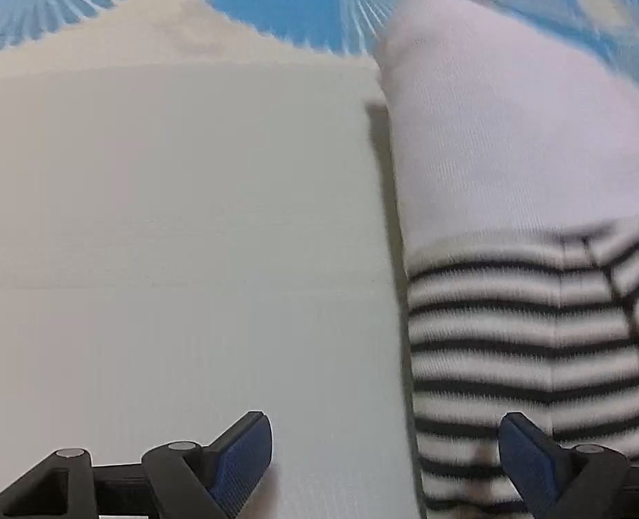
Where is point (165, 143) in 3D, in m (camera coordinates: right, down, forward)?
(-0.087, -0.065, 0.272)

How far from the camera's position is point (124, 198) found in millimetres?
248

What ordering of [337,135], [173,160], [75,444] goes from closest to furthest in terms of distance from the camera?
[75,444] → [173,160] → [337,135]

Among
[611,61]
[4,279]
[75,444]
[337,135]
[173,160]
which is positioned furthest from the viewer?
[611,61]

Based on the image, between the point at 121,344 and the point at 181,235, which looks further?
the point at 181,235

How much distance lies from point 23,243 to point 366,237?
0.586ft

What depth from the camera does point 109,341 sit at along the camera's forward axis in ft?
0.684

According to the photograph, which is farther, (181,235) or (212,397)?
(181,235)

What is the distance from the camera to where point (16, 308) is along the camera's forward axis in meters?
0.206

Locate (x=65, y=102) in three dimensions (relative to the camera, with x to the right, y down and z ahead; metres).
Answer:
(-0.158, -0.098, 0.277)

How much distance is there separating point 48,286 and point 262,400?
0.113 metres

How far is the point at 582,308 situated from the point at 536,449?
0.083m

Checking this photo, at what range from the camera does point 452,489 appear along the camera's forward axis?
6.89 inches

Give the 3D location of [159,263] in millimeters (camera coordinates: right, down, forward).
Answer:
(-75, 1, 233)

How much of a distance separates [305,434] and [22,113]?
251 mm

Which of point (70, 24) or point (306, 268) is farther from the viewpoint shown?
point (70, 24)

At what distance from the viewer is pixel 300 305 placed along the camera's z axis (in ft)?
0.787

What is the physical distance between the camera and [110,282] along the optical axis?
0.726ft

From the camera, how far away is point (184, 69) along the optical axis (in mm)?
311

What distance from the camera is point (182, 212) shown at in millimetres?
250

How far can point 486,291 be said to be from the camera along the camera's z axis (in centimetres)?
18.1

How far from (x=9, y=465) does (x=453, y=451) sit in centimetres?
18.4

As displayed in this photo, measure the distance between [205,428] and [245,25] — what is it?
0.293 metres
